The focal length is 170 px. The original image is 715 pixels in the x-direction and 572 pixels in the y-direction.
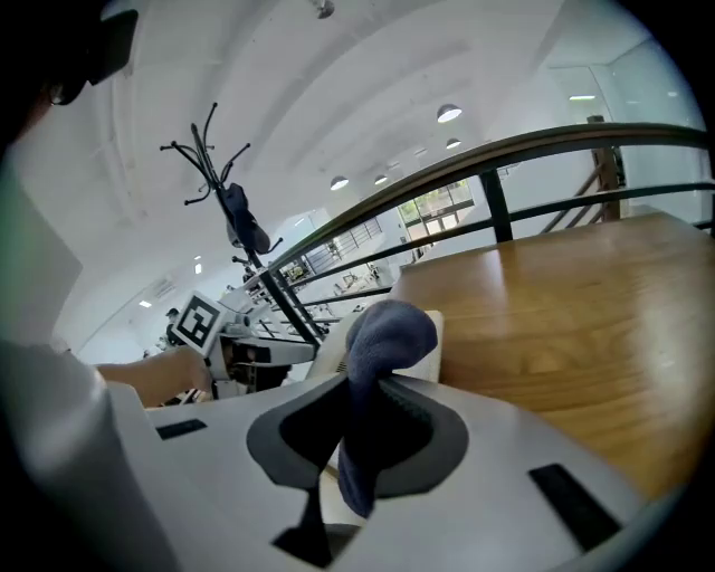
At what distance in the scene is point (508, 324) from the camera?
0.20 meters

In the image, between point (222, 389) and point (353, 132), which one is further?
point (353, 132)

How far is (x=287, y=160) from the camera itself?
4070mm

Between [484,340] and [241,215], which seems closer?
[484,340]

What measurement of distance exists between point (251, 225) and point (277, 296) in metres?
0.31

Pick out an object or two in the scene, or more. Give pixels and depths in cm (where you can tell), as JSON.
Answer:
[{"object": "coat stand", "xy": [230, 189], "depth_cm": 52.5}, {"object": "blue-grey cloth", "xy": [391, 331]}, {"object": "wooden table", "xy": [560, 335]}]

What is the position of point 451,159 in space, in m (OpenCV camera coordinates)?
(0.297, -0.413, 0.416)

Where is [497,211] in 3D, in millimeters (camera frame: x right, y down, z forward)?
(457, -255, 432)

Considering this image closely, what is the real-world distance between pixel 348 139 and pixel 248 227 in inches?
234.99

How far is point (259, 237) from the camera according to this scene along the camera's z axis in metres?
0.63

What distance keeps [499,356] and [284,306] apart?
2.356ft

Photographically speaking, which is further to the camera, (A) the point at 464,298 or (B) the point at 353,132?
(B) the point at 353,132

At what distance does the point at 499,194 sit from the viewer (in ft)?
1.32

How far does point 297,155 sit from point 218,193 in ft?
17.23

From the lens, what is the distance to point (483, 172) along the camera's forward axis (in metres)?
0.39

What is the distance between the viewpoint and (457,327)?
0.26 meters

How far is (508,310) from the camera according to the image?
0.22 meters

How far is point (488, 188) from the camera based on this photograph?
41.4 cm
